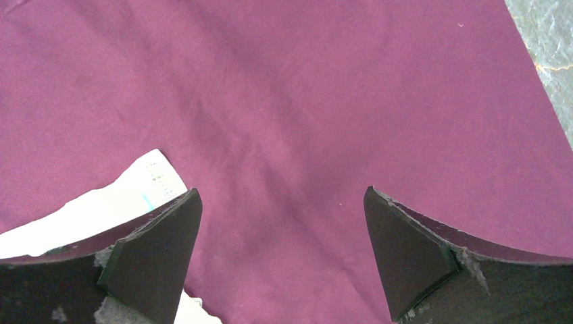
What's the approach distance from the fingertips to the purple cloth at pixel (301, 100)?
The approach-axis offset between the TCP and the purple cloth at pixel (301, 100) is 12 centimeters.
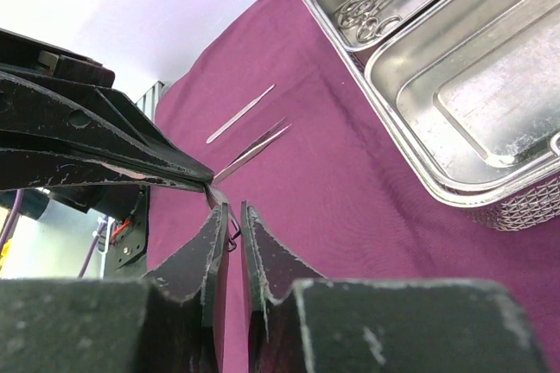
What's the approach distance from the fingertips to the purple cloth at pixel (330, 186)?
The approach-axis offset between the TCP and the purple cloth at pixel (330, 186) is 12 centimeters.
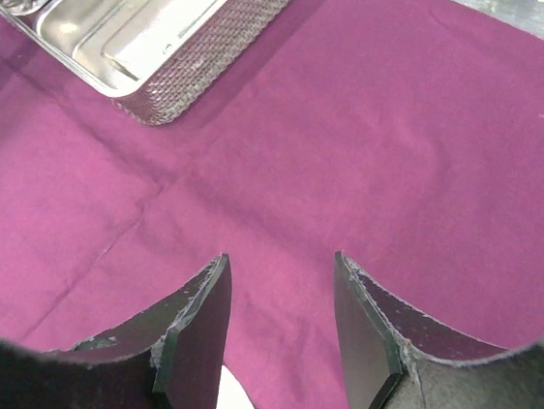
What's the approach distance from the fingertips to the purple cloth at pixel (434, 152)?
The approach-axis offset between the TCP and the purple cloth at pixel (434, 152) is 16 centimeters.
